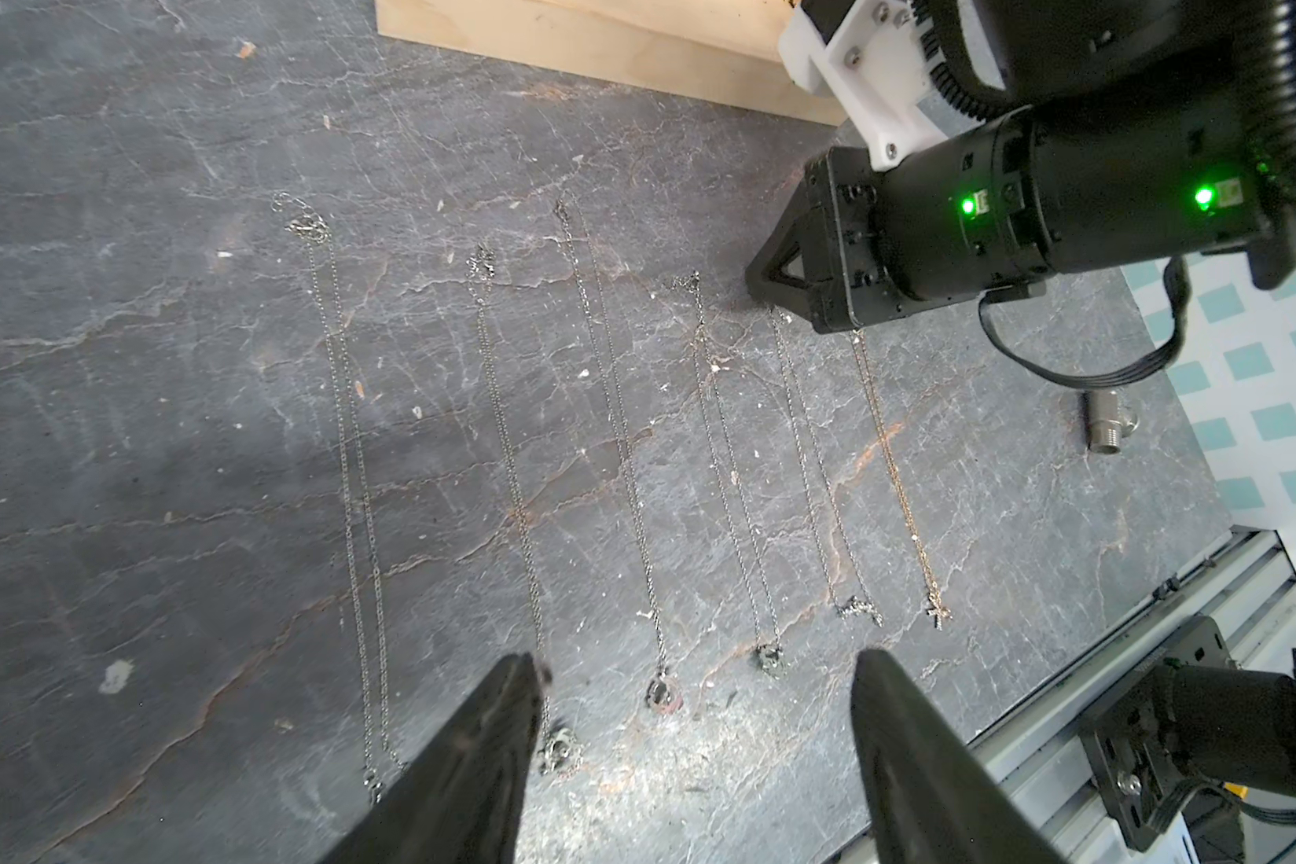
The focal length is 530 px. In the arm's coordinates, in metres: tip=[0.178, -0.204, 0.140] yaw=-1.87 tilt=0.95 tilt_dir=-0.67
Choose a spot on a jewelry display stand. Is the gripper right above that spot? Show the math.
Jewelry display stand: at (576, 13)
Spot straight below the gripper: (534, 652)
Error right in the picture ≈ -0.017 m (measured parallel to the ground, though from here the point appears right of the landing spot)
Error up in the picture ≈ 0.272 m
Picture right, in the arm's axes = (cos(yaw), sin(yaw)) = (cos(-1.87), sin(-1.87)) = (-0.295, -0.956)
Picture up, in the arm's axes = (-sin(yaw), cos(yaw)) = (0.956, -0.295)
Move = error right × picture right + error up × picture up = -0.017 × (-0.295, -0.956) + 0.272 × (0.956, -0.295) = (0.265, -0.064) m
Target = tip + move = (0.178, -0.204) + (0.265, -0.064) = (0.443, -0.268) m
Distance to move = √(0.265² + (-0.064)²) = 0.273 m
Lined up (within 0.02 m)? 0.273 ≥ 0.02, so no
